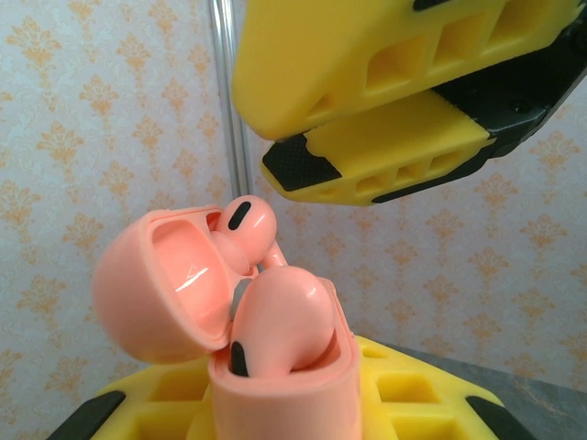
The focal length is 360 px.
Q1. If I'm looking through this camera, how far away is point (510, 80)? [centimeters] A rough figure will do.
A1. 11

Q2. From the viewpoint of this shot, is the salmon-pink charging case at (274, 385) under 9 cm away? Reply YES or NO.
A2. YES

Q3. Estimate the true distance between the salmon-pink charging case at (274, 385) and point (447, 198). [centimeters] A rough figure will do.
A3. 62

